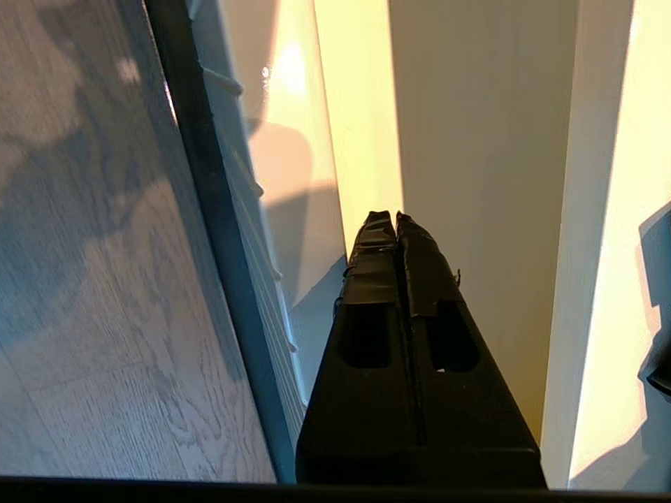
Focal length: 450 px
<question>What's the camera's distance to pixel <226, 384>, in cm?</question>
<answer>approximately 61.4 centimeters</answer>
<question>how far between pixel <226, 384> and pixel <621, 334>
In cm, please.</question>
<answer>approximately 54.2 centimeters</answer>
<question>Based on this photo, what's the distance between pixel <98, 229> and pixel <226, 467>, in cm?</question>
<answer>approximately 40.1 centimeters</answer>
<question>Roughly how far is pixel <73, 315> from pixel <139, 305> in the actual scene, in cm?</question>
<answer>approximately 6.9 centimeters</answer>
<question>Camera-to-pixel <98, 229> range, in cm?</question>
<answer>approximately 48.9 centimeters</answer>
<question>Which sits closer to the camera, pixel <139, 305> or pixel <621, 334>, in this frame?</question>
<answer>pixel <621, 334></answer>
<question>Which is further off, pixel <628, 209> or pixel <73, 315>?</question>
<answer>pixel <73, 315></answer>
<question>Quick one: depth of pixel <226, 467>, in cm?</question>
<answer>approximately 67.0 centimeters</answer>
